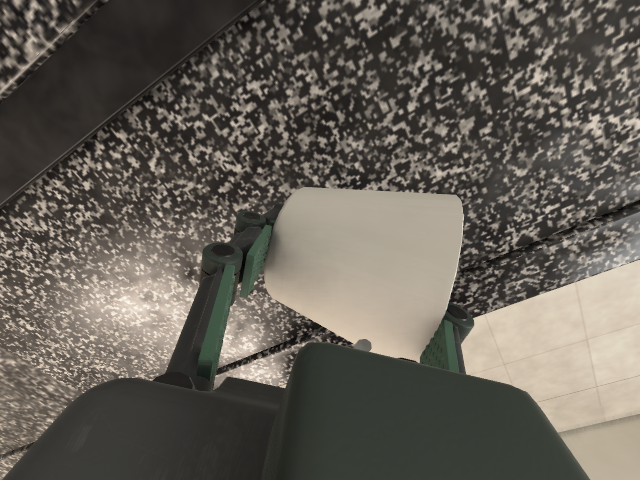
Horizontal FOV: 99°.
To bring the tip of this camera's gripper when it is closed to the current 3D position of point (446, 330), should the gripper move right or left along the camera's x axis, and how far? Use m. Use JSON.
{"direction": "right", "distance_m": 0.045}

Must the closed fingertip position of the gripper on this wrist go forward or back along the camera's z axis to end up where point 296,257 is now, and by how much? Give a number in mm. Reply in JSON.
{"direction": "back", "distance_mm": 33}

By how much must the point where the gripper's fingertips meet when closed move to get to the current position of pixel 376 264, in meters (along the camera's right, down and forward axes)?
(0.021, 0.008, -0.048)

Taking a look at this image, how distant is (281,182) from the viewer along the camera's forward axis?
282 mm

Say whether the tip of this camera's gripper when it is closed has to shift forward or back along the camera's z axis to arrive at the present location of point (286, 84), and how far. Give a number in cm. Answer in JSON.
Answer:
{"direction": "forward", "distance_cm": 7.1}

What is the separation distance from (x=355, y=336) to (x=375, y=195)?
7.6 centimetres

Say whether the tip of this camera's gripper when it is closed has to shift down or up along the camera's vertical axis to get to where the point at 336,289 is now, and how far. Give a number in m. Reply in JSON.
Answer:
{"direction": "down", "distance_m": 0.021}

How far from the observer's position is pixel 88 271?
343 millimetres

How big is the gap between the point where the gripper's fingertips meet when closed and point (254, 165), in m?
0.148

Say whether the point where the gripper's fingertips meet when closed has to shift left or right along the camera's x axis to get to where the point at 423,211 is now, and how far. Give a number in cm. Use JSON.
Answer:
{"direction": "right", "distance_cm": 4.5}

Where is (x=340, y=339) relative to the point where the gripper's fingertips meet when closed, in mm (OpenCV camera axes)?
(23, 130, 191)

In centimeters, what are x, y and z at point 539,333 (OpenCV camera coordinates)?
(122.4, 52.1, 151.4)

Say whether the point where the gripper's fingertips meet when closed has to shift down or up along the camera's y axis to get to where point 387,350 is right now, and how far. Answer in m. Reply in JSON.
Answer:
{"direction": "down", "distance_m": 0.052}

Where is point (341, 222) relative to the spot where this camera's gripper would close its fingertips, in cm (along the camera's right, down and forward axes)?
(0.6, -1.2, -3.6)

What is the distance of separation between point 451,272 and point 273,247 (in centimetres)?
8.6

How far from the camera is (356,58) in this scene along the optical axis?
0.232 meters

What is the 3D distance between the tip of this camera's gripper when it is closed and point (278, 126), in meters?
0.148

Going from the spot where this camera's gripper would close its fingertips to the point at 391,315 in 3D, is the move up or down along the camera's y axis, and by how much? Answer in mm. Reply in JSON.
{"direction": "down", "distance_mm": 31}

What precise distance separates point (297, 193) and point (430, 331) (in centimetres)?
9.9

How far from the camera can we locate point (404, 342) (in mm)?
124
